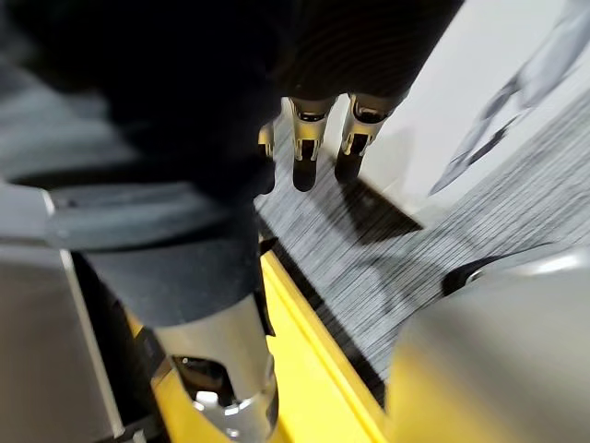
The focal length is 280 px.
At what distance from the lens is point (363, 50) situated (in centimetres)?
6.4

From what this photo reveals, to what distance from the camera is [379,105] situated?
0.341 ft

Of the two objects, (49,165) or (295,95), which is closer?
(49,165)

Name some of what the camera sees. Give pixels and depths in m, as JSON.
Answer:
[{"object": "grey floor", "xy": [415, 259], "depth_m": 0.539}]

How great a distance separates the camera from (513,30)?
18.5 cm

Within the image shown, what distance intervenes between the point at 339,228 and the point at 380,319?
0.207 m

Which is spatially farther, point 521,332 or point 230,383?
point 521,332

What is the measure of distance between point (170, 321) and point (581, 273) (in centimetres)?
22.7

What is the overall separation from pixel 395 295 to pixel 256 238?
54.8cm

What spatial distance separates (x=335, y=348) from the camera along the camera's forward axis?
0.473 metres

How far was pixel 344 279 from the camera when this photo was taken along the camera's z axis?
1.981ft

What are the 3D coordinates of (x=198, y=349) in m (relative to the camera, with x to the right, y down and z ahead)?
(-0.022, 0.030, 0.070)

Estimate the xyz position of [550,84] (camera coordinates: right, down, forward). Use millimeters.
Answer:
(280, -156, 284)

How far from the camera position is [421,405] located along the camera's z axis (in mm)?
117

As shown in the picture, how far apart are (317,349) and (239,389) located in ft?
1.284

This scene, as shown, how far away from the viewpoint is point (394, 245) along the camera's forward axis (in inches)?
21.96

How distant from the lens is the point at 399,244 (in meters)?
0.553

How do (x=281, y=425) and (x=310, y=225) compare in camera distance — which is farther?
(x=310, y=225)
